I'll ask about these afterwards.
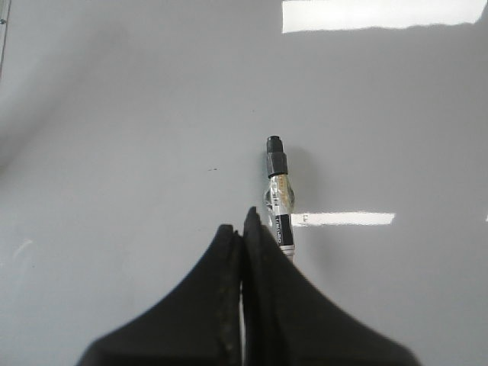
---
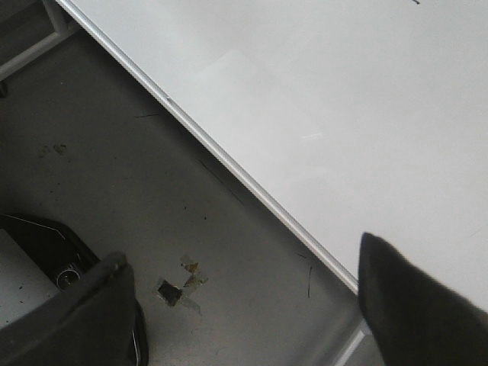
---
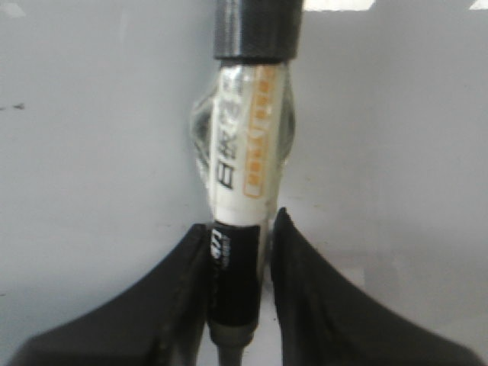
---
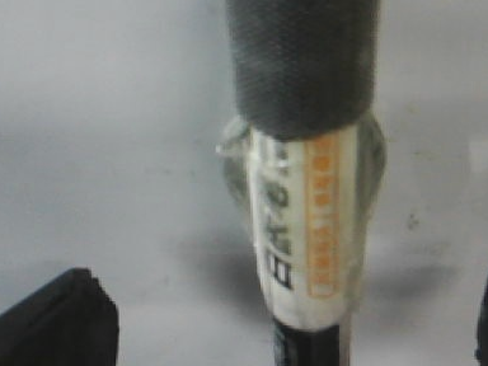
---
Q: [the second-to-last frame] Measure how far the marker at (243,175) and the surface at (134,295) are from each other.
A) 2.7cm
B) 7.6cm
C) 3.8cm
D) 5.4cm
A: C
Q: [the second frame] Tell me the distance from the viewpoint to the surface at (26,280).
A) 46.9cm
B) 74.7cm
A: B
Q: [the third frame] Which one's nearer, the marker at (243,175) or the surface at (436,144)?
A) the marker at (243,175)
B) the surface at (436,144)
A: A
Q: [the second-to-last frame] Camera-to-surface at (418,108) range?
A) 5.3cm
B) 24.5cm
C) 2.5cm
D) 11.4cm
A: D
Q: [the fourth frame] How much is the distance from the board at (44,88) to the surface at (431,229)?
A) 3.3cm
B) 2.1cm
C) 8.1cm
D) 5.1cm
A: C
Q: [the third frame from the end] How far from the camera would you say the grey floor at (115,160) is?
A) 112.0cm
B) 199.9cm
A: A
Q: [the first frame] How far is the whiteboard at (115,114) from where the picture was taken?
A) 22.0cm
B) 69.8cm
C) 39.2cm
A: C
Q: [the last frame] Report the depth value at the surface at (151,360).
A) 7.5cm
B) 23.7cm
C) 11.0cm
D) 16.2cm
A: D
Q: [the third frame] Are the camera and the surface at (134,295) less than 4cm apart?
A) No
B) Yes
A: A
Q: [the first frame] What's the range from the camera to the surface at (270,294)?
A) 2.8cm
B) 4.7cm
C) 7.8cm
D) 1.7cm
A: C
